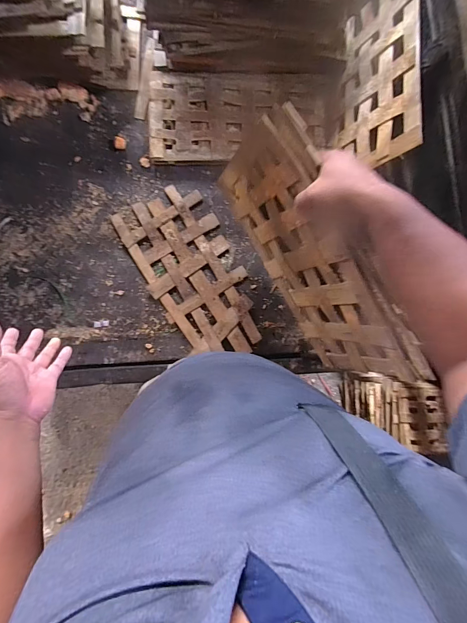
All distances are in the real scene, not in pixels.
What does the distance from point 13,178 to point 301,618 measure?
0.934 m

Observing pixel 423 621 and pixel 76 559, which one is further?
pixel 76 559

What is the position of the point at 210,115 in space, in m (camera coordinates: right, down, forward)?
(-0.060, -0.504, 0.791)

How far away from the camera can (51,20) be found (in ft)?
1.847

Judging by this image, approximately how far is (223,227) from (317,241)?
357 millimetres

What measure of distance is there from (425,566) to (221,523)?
0.370 ft

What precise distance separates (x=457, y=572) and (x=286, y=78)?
40.22 inches

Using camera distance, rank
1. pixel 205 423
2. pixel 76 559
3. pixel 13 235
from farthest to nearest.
pixel 13 235 > pixel 205 423 > pixel 76 559

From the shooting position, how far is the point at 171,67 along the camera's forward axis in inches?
31.10

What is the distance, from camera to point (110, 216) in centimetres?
77.7

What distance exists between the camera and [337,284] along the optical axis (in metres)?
0.533

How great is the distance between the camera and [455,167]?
2.057 feet

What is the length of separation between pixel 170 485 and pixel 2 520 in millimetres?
235

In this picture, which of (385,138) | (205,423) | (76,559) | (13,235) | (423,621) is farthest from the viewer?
(13,235)

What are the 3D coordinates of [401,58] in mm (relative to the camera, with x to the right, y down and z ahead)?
(365, -552, 675)

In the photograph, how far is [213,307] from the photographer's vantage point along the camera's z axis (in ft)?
2.569

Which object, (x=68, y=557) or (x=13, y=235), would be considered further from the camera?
(x=13, y=235)

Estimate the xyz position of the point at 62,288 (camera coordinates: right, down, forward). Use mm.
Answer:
(-403, -58, 751)

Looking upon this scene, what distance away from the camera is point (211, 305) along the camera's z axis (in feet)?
2.571

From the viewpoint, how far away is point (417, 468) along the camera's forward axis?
240 millimetres

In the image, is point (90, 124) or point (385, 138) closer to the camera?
point (385, 138)

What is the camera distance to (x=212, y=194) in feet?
2.656

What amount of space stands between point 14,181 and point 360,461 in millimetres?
904
